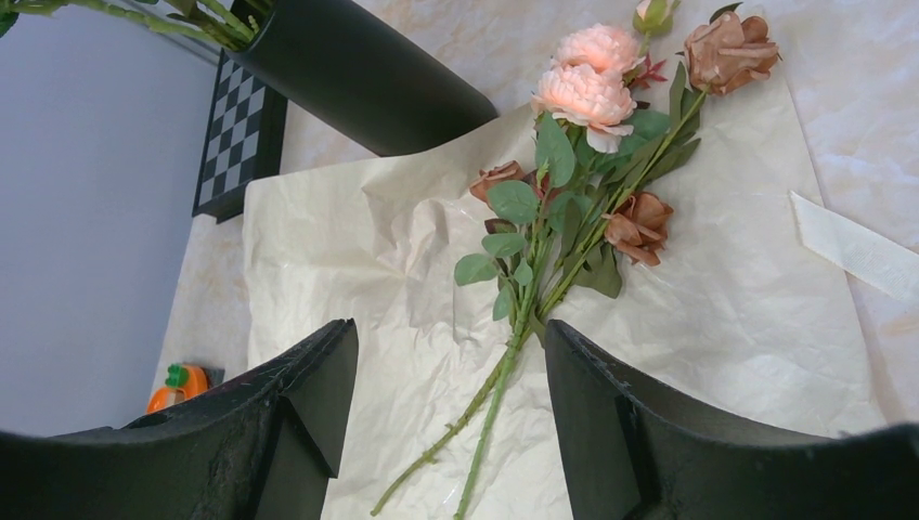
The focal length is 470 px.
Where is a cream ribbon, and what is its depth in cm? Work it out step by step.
Location: (859, 251)
Opposite edges: (844, 269), (865, 227)
Span in the image = sqrt((865 - 844)**2 + (269 - 227)**2) = 47 px
Real span ~ 2.5 cm
Depth = focal length * real span / span in the image = 470 * 2.5 / 47 = 25.0 cm
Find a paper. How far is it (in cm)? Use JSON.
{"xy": [732, 320], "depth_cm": 27.9}
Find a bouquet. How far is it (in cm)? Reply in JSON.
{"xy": [582, 217], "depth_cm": 34.2}
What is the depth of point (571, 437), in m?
0.12
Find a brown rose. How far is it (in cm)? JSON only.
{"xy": [732, 53], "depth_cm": 25.9}
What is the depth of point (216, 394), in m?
0.09
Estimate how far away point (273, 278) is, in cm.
50.4
